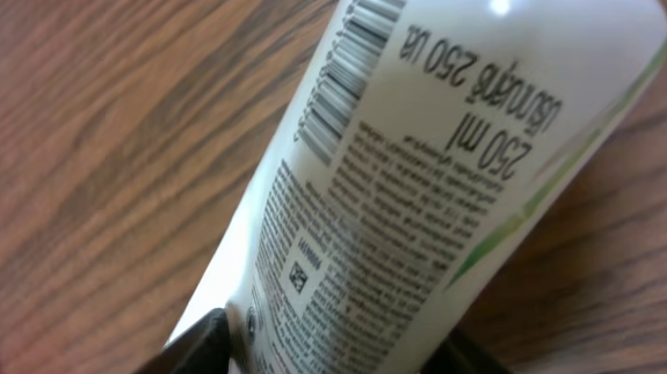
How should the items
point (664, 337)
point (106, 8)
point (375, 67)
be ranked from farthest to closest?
point (106, 8), point (664, 337), point (375, 67)

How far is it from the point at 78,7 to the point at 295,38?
7.4 centimetres

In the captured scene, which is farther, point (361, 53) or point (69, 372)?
point (69, 372)

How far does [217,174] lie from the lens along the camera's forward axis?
0.110m

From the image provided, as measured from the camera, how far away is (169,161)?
114mm

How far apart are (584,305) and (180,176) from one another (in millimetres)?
113

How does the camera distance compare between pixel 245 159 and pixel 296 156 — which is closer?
pixel 296 156

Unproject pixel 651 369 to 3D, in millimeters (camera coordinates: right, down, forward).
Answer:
(73, 42, 87)

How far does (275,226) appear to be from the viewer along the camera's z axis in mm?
78

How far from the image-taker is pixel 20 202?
5.21 inches

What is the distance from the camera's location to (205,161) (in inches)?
4.36

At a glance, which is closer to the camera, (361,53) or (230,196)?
(361,53)

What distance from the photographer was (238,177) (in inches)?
4.28

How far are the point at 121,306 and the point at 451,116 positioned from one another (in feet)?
0.409

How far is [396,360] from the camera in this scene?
0.073 m

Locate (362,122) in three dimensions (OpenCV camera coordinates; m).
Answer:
(0.005, -0.011, 0.063)

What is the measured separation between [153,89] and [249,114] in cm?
3.3

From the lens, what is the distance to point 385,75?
0.061m

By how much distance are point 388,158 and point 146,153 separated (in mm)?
87

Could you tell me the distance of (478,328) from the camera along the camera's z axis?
3.78 inches

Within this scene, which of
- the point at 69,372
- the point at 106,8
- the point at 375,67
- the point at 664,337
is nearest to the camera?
the point at 375,67

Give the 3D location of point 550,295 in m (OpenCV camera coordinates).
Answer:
(0.052, 0.026, 0.091)

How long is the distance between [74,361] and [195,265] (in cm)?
6.9
